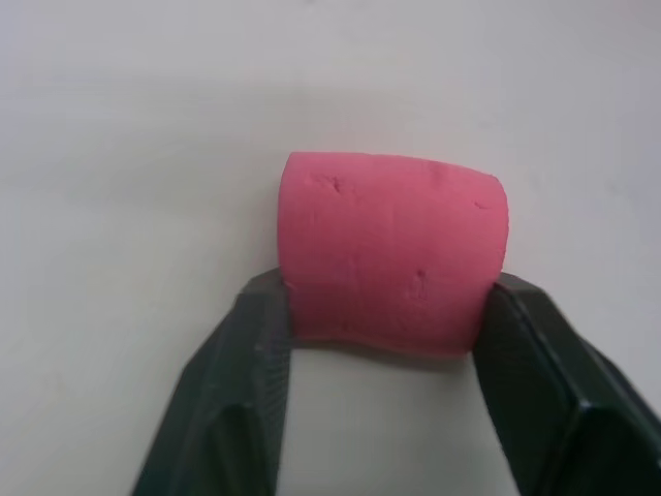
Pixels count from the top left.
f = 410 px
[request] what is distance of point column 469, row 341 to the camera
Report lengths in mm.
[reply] 86 mm
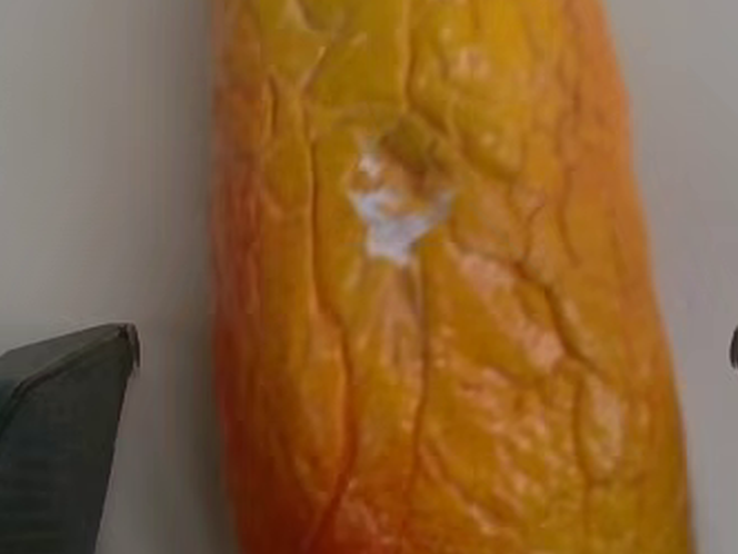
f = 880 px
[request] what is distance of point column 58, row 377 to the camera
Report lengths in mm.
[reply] 76 mm
